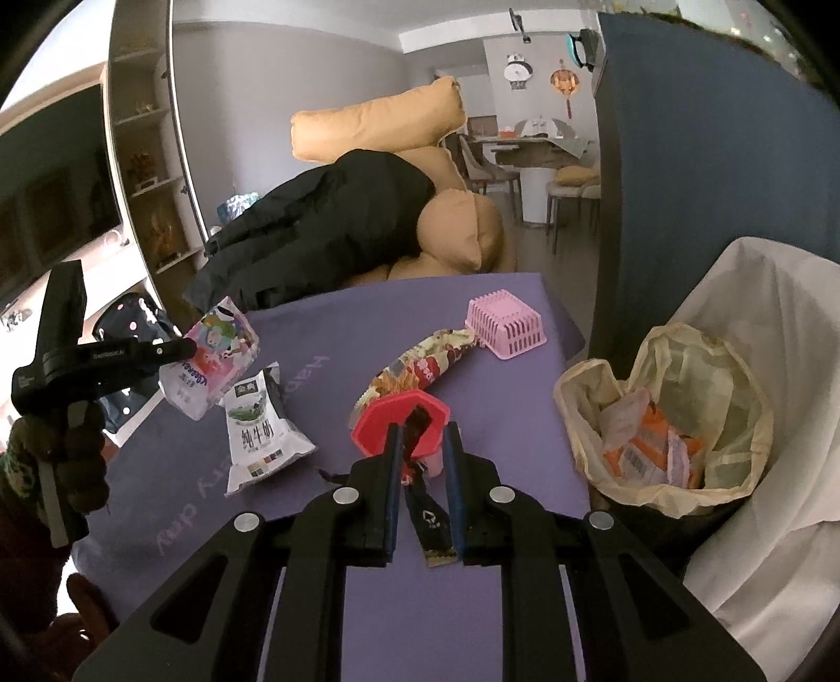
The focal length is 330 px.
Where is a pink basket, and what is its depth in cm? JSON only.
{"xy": [504, 323], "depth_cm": 30.0}
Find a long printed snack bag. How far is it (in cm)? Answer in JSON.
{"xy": [420, 362], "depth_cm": 27.3}
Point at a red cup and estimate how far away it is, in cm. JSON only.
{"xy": [377, 425], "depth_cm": 23.3}
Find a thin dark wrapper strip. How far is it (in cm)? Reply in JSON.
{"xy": [428, 517], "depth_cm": 16.0}
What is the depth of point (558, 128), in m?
2.071
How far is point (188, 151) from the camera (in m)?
1.375
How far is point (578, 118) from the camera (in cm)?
284.9
